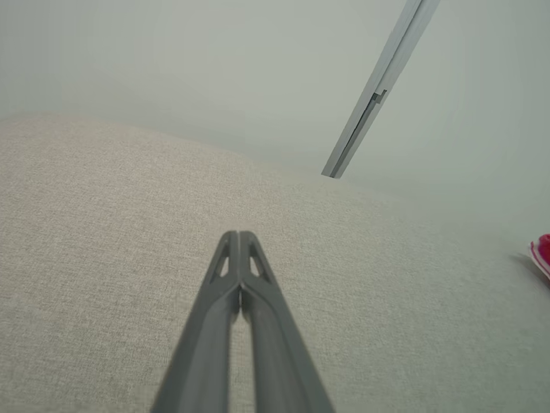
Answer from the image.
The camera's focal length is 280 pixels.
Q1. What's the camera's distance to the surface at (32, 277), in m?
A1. 0.18

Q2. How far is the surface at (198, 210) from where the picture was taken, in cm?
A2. 30

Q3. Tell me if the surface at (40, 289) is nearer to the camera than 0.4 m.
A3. Yes.

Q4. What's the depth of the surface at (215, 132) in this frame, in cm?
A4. 75

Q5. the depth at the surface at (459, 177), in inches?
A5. 36

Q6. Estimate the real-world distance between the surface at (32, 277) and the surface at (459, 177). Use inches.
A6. 41

